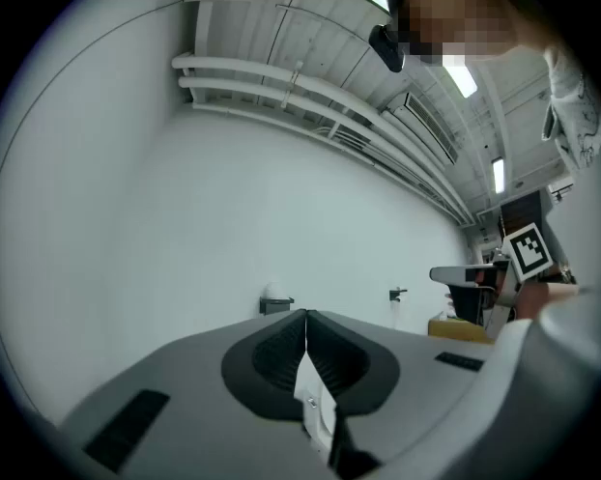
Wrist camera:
nearer the camera? pixel [432, 296] or the roll at [271, 290] -> Looking at pixel [432, 296] and the roll at [271, 290], the camera sits closer to the roll at [271, 290].
Give the depth of pixel [357, 142] relative to the camera. -> Pixel [357, 142] is at a depth of 124.3 centimeters.
Which one is more distant from the lens: pixel [325, 217] or pixel [247, 223]? -> Measured from the camera, the farther of pixel [325, 217] and pixel [247, 223] is pixel [325, 217].
Report the depth value at pixel [219, 167]. -> As far as I can tell, pixel [219, 167] is 83.0 centimeters from the camera.
